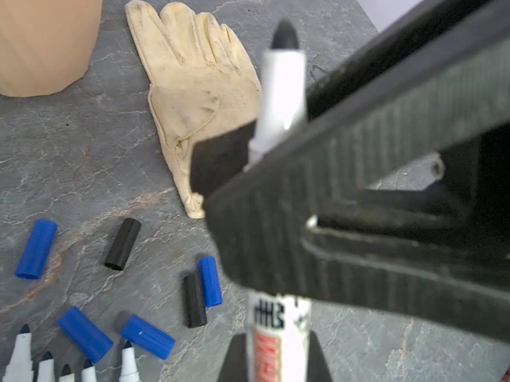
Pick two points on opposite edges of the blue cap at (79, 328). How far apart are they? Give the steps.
Real span ≈ 3.4 cm
Endpoints: (64, 314), (105, 354)
Span in the image = √((105 − 64)² + (354 − 314)²) = 57 px
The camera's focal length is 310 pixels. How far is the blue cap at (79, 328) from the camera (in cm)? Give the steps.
Depth = focal length × real span ÷ span in the image = 310 × 3.4 ÷ 57 = 18.5 cm
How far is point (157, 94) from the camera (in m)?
0.29
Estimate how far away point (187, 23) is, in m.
0.35
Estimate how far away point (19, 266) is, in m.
0.19
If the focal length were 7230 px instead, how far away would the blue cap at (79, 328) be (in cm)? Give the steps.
Depth = focal length × real span ÷ span in the image = 7230 × 3.4 ÷ 57 = 431.3 cm
